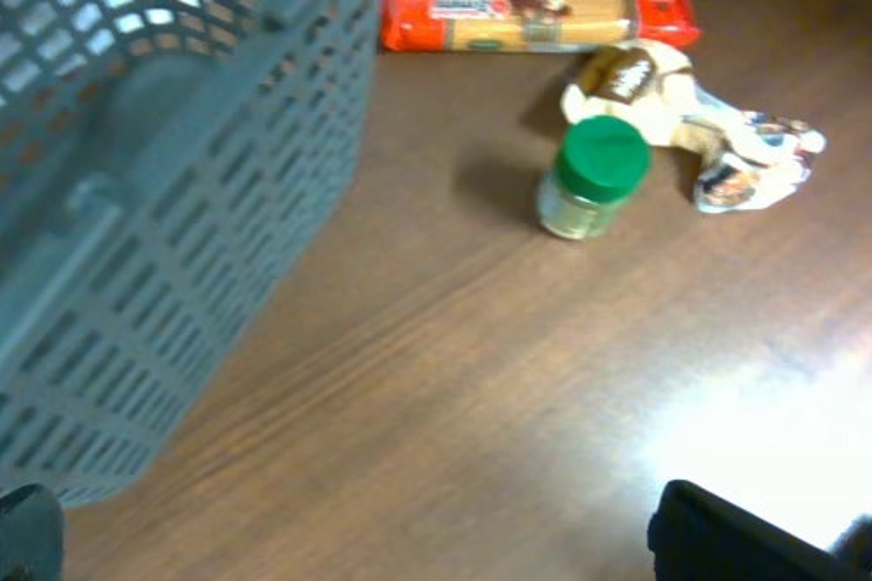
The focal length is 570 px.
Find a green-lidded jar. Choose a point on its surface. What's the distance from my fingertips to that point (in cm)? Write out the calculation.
Where the fingertips would meet: at (372, 516), depth ≈ 9.5 cm
Green-lidded jar: at (592, 182), depth ≈ 41.3 cm
Ahead = object depth - fingertip depth = 41.3 - 9.5 = 31.8 cm
Right of the fingertips ≈ 15.7 cm
Down from the fingertips ≈ -13.1 cm
Total distance = sqrt(ahead^2 + right^2 + down^2) = sqrt(31.8^2 + 15.7^2 + (-13.1)^2) = 37.8 cm
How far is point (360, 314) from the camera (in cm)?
46.1
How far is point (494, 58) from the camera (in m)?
0.563
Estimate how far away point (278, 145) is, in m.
0.280
